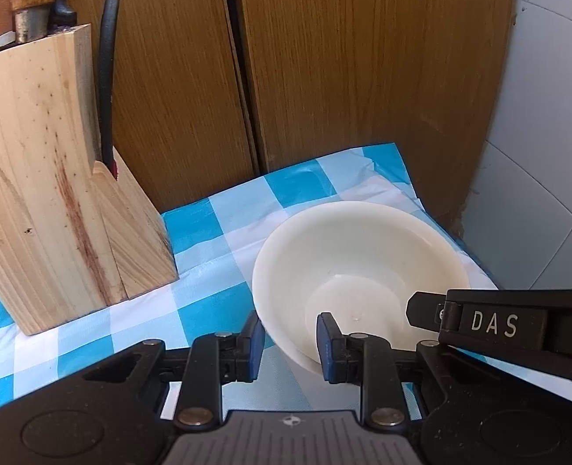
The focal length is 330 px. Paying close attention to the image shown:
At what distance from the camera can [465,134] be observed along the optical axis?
0.411 meters

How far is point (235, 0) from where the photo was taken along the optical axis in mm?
199

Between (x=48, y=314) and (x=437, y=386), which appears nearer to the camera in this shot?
(x=437, y=386)

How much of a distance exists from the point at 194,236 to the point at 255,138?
0.347 feet

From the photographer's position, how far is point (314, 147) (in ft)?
1.051

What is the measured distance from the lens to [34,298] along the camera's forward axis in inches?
7.58

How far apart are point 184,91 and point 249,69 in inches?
2.15

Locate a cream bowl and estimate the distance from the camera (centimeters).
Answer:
(354, 245), 18.8 centimeters

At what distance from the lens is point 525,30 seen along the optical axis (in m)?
0.289

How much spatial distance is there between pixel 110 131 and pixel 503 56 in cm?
47.6

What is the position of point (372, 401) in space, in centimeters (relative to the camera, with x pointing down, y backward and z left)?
(3.7, -6.4, -1.9)

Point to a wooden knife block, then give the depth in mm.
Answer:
[38, 184], 151 mm

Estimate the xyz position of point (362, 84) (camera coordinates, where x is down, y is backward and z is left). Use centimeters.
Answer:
(-14.5, -29.2, -7.4)

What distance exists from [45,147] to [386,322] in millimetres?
214

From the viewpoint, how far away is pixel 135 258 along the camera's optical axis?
0.713ft

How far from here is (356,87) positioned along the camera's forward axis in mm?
291

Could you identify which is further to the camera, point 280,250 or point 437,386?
point 280,250

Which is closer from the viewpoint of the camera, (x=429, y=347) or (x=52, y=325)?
(x=429, y=347)

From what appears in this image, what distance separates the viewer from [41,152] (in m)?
0.141
